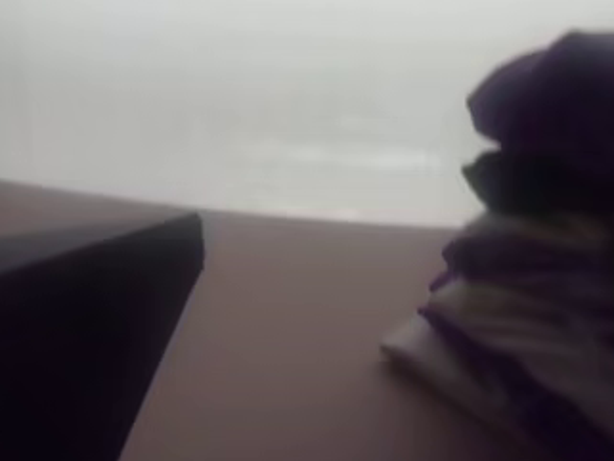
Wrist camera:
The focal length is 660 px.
Compute the depth difference, the spot at x=442, y=331 minus the spot at x=505, y=261. Use a full sentence. -> Seen from the camera, the spot at x=442, y=331 lies further off than the spot at x=505, y=261 by about 0.071 m.
the depth at the spot at x=500, y=404? Use a full sentence. -> The distance from the camera to the spot at x=500, y=404 is 0.327 m.
Not the pixel distance, the real one: how far is the spot at x=534, y=408 from the spot at x=2, y=6? Use a full sentence. -> Measured in 3D, the distance from the spot at x=534, y=408 to the spot at x=2, y=6 is 0.786 m.
what depth is the spot at x=2, y=6 at
Use a full sentence. -> The distance from the camera to the spot at x=2, y=6 is 0.768 m.
Of the spot at x=207, y=370 and the spot at x=2, y=280, which lies nearer to the camera? Use a full sentence. -> Looking at the spot at x=207, y=370 and the spot at x=2, y=280, the camera sits closer to the spot at x=2, y=280.
The spot at x=442, y=331 and the spot at x=505, y=261: distance? Use a full sentence. -> A string stretched from the spot at x=442, y=331 to the spot at x=505, y=261 would measure 0.085 m.
Would the spot at x=534, y=408 be more than 0.2 m from the camera in this shot? (Y/N) -> Y.
